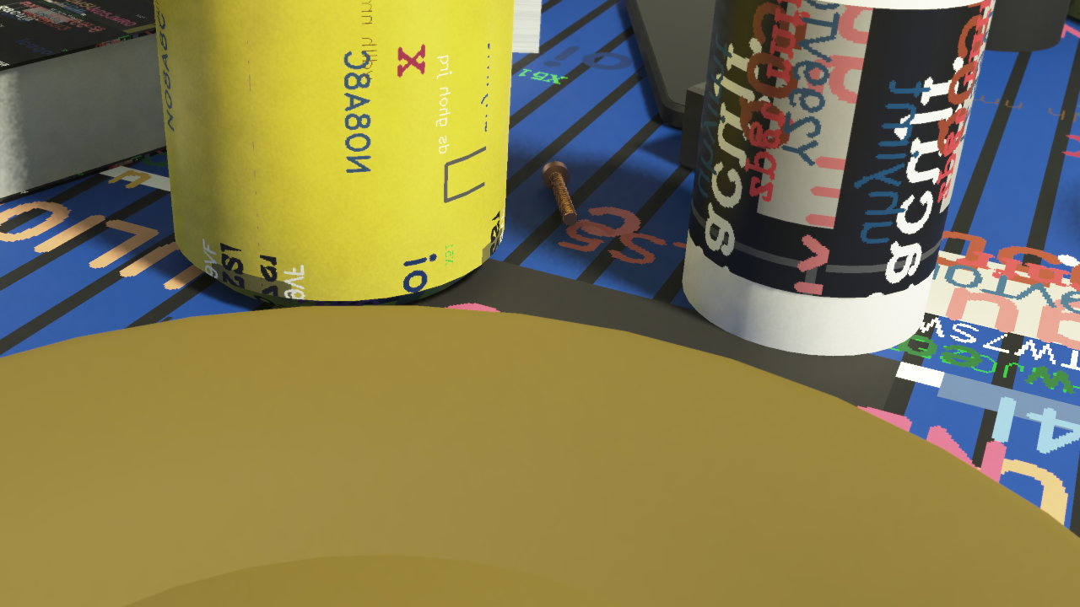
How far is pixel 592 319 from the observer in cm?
30.7

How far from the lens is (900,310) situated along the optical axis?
0.980 ft

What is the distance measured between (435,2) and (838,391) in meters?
0.12

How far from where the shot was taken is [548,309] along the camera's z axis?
0.31 metres

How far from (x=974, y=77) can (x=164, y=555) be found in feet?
0.62

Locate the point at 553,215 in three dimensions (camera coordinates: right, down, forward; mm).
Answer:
(4, -24, 355)

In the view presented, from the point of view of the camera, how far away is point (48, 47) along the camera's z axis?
0.34 m

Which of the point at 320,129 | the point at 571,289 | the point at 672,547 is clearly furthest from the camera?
the point at 571,289

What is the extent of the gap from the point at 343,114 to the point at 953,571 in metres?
0.15

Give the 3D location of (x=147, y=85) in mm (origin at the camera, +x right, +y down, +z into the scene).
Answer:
(-109, -61, 367)

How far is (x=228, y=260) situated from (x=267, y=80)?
4.7cm

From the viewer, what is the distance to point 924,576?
0.21m

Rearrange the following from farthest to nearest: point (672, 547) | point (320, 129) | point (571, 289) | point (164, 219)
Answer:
point (164, 219)
point (571, 289)
point (320, 129)
point (672, 547)

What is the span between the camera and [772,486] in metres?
0.23

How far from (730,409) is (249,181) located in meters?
0.12

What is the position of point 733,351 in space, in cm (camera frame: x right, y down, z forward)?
(4.4, 1.1, 29.8)

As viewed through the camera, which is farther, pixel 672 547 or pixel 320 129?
pixel 320 129

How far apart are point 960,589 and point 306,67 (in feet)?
0.52

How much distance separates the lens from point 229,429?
23.7 cm

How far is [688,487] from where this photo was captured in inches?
9.10

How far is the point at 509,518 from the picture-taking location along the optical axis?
0.23 m

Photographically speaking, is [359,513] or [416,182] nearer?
[359,513]

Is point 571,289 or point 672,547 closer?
point 672,547
